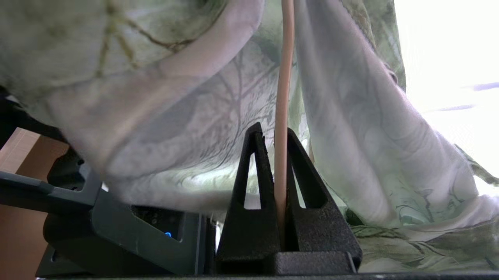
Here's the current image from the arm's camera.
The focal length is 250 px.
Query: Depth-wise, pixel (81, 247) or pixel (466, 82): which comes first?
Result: Pixel (81, 247)
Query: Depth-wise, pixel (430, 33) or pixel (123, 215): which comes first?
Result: Pixel (123, 215)
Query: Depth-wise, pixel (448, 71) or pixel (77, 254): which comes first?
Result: Pixel (77, 254)
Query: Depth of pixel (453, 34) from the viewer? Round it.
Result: Around 42 centimetres
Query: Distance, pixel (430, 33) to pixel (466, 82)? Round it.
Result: Around 12 centimetres
